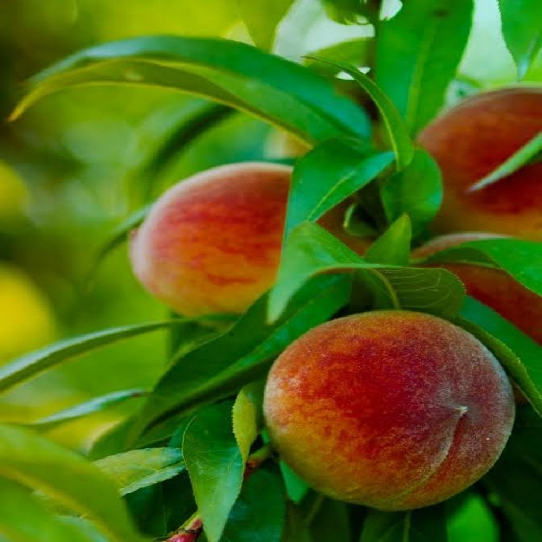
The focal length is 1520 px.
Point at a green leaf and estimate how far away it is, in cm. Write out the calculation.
Position in the image: (212, 82)
Edge pixels: (38, 73), (358, 106)
Size in pixels = sqrt((358 - 38)^2 + (106 - 73)^2) = 322 px
True size ≈ 10.2 cm
Distance = focal length * true size / size in pixels = 1520 * 10.2 / 322 = 48.1 cm
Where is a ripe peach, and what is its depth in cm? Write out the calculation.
Position in the image: (389, 408)
Edge pixels: (264, 404), (513, 414)
Size in pixels = sqrt((513 - 264)^2 + (414 - 404)^2) = 249 px
True size ≈ 6.6 cm
Distance = focal length * true size / size in pixels = 1520 * 6.6 / 249 = 40.3 cm
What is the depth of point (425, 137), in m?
0.515
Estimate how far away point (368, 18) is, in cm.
50.9
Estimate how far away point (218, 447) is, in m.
0.399
